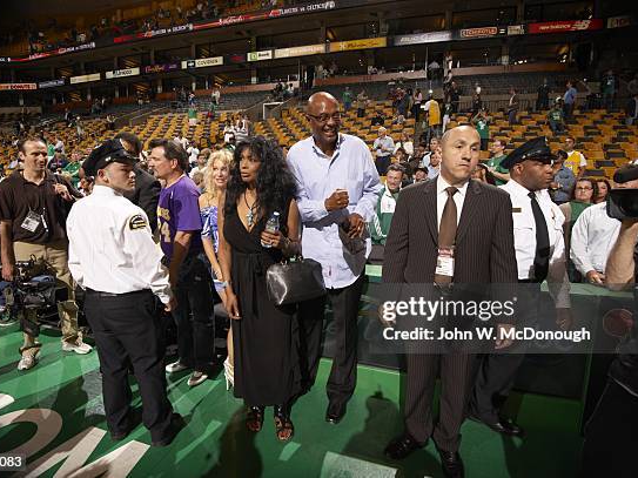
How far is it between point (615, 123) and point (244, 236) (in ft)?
47.9

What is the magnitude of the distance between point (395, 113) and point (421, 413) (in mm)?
15981

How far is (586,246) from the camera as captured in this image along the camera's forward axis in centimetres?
309

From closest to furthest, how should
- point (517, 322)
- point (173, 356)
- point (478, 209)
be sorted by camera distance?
point (478, 209), point (517, 322), point (173, 356)

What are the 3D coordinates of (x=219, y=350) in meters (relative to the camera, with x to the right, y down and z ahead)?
(-0.87, 0.97, 3.30)

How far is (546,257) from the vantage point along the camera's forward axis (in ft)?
7.31

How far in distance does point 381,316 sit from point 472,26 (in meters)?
24.5

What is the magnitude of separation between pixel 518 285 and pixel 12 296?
3744 mm

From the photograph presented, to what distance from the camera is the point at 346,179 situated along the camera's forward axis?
2268 millimetres

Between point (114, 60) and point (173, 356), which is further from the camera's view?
point (114, 60)

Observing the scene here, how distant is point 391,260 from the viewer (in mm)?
2015

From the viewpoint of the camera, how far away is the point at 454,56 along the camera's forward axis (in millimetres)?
24084

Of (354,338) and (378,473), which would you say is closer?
(378,473)

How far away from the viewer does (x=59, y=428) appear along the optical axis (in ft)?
7.72

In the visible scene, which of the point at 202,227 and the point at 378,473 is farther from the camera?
the point at 202,227

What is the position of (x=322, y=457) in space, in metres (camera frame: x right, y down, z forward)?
(0.02, 1.20, 2.10)

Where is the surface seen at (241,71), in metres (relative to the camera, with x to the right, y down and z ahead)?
(-5.86, -12.63, 28.60)

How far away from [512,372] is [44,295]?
3510mm

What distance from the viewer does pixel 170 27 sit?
26.1 meters

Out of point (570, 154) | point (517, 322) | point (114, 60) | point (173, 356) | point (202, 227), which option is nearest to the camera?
point (517, 322)

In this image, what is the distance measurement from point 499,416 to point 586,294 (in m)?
0.89

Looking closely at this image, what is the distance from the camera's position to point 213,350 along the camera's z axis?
2.88 meters

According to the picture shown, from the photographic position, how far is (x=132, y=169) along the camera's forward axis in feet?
6.97
